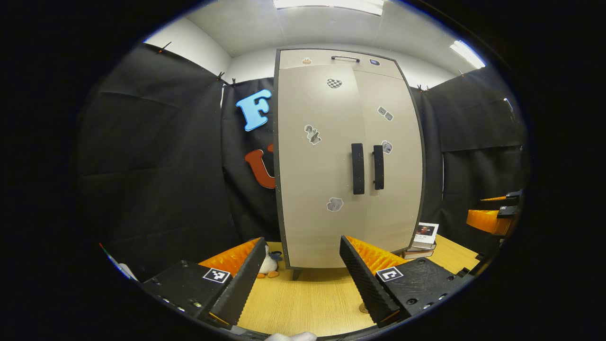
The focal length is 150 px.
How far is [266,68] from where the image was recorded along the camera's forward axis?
1.025m

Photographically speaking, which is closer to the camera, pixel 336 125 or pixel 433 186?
pixel 336 125

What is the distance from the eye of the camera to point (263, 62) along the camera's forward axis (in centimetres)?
103.2

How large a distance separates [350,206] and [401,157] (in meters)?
0.236

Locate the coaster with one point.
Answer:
(363, 309)

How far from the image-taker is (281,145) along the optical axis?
42.4 cm

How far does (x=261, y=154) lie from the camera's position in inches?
40.13

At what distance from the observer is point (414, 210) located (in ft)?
1.439

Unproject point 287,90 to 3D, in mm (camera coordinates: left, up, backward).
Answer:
(57, 288, -405)

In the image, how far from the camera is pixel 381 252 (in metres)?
0.094

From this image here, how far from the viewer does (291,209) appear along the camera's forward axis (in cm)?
42.9

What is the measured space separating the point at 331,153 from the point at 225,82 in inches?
43.77

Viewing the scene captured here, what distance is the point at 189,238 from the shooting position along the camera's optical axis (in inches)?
23.04

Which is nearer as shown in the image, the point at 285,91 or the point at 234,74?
the point at 285,91

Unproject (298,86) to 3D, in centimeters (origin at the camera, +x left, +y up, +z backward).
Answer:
(2.5, 29.9, -39.8)

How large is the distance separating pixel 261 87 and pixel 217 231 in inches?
47.94

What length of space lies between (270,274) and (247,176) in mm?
743

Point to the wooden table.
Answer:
(307,303)

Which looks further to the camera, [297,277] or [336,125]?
[297,277]
